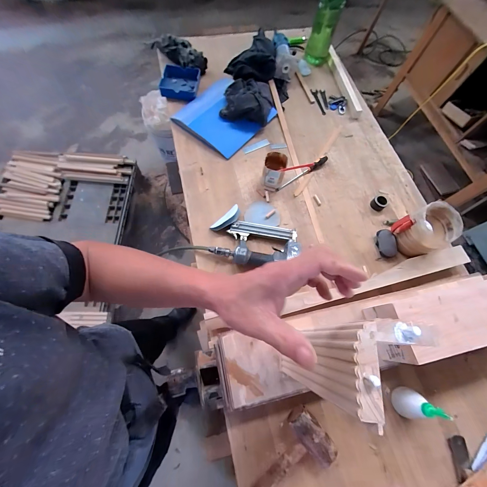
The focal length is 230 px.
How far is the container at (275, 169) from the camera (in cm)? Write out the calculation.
Edges: (278, 151), (270, 191)
True span ≈ 13.3 cm
Apparent span = √((278 − 270)² + (191 − 151)²) = 41 px
Distance from the camera = focal length × true span ÷ apparent span = 230 × 13.3 ÷ 41 = 74.6 cm
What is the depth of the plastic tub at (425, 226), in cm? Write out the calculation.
Edges: (398, 250), (458, 211)
True span ≈ 21.5 cm
Apparent span = √((458 − 398)² + (250 − 211)²) = 72 px
Distance from the camera = focal length × true span ÷ apparent span = 230 × 21.5 ÷ 72 = 68.7 cm
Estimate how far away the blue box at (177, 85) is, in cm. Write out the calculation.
Edges: (160, 80), (198, 86)
True span ≈ 15.5 cm
Apparent span = √((198 − 160)² + (86 − 80)²) = 38 px
Distance from the camera = focal length × true span ÷ apparent span = 230 × 15.5 ÷ 38 = 93.8 cm
